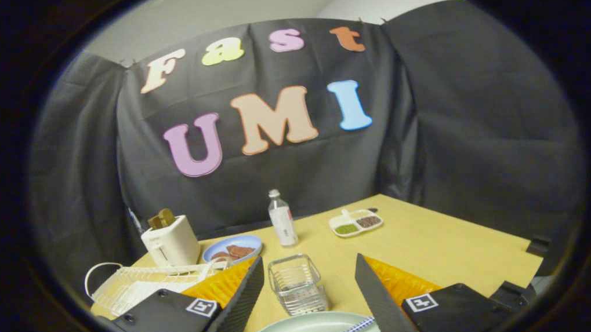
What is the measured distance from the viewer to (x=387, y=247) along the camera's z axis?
0.39 meters

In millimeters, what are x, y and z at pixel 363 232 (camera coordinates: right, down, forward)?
(201, 223, 501)

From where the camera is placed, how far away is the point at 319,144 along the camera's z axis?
90.8 centimetres

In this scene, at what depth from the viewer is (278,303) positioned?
270mm

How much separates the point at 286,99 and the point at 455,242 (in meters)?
0.92

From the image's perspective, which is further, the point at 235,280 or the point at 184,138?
the point at 184,138

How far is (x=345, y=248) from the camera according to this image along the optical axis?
0.44 m

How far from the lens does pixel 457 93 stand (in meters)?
0.57

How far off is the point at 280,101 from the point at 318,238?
0.72 metres

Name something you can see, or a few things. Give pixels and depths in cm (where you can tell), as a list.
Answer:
- white toaster [171,240]: 40.7 cm
- divided snack tray [354,222]: 56.0 cm
- white dish rack [140,285]
- small bottle [283,219]: 52.1 cm
- clear wire basket [298,283]

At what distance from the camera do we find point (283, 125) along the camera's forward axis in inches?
34.44

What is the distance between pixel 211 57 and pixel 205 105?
35.3cm

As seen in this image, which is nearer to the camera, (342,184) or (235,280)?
(235,280)

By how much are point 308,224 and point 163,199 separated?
0.75 metres

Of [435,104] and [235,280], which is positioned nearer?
[235,280]

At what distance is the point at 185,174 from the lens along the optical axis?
0.81m

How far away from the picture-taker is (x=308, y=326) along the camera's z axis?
183mm

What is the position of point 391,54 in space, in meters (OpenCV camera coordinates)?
(0.535, -0.787, 0.833)
